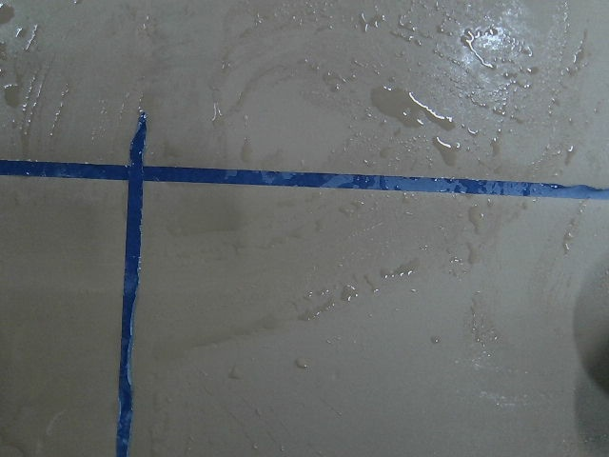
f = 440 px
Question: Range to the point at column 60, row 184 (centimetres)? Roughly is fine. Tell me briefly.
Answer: Maybe 30cm.

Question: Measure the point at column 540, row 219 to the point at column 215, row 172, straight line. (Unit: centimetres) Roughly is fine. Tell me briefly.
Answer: It's about 23cm.

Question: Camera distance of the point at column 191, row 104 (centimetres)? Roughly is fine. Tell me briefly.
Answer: 30cm or so.

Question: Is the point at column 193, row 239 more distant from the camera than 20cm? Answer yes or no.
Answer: Yes

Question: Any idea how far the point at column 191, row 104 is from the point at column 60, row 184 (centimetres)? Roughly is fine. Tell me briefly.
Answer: approx 10cm

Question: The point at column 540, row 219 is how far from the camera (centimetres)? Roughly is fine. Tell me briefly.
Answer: The camera is 32cm from the point at column 540, row 219.

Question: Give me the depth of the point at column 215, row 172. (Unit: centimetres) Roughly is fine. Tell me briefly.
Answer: Its depth is about 30cm.

